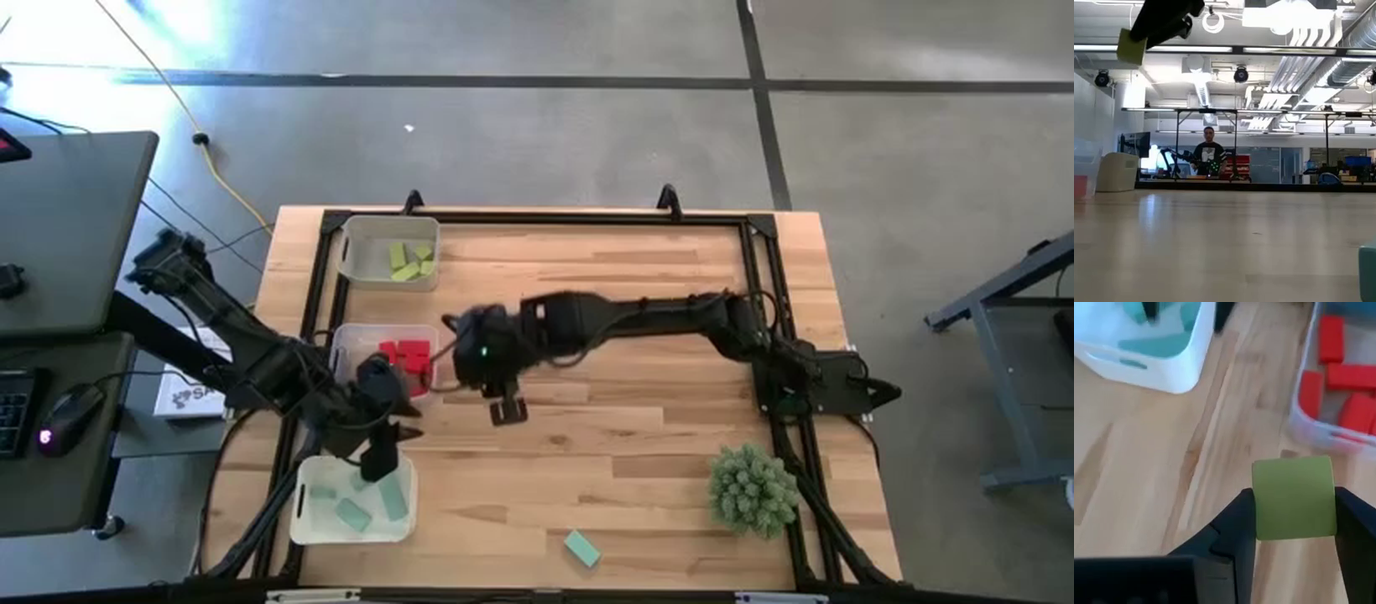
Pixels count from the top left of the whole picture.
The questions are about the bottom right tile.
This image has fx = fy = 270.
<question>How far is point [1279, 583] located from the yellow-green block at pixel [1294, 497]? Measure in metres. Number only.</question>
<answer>0.211</answer>
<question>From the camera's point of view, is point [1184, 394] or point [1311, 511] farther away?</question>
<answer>point [1184, 394]</answer>
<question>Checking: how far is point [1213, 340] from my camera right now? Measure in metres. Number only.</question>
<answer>0.348</answer>
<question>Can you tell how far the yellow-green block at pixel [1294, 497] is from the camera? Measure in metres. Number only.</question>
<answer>0.097</answer>
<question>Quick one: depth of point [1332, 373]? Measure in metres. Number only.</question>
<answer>0.309</answer>
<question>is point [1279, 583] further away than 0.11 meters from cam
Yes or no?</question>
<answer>Yes</answer>
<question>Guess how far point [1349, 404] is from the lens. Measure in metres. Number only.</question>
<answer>0.286</answer>
